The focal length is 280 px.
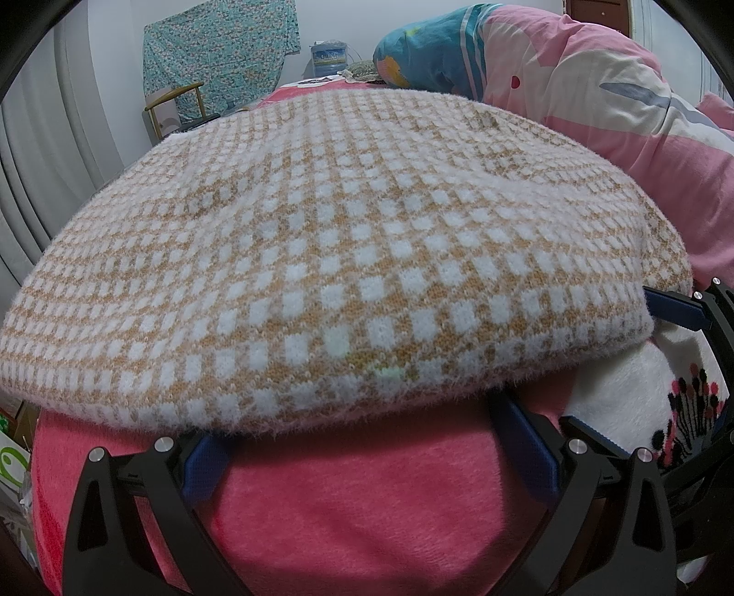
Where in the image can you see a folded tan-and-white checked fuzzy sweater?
(349, 239)

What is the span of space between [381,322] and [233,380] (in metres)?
0.040

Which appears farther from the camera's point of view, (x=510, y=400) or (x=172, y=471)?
(x=510, y=400)

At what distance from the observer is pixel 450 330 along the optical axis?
0.067 meters

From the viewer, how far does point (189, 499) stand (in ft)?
0.166

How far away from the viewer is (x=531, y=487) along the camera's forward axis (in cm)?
6.2

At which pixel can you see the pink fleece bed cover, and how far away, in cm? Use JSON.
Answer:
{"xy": [367, 500], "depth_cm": 7.4}

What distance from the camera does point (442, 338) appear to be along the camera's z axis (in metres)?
0.067

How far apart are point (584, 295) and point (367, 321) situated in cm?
6.3

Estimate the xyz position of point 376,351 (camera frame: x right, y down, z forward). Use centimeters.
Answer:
(0.2, 1.1, 6.6)

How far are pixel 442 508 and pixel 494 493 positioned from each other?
0.018 m

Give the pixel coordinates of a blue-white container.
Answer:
(328, 57)

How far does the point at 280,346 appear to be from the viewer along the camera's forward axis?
67 millimetres

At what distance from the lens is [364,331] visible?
6.7 cm

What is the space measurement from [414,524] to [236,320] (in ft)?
0.266

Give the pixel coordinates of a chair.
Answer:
[197,122]

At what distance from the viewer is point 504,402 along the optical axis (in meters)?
0.085

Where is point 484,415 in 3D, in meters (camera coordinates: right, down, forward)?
(0.041, 0.039, 0.088)

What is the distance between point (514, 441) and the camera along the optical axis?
0.250 feet
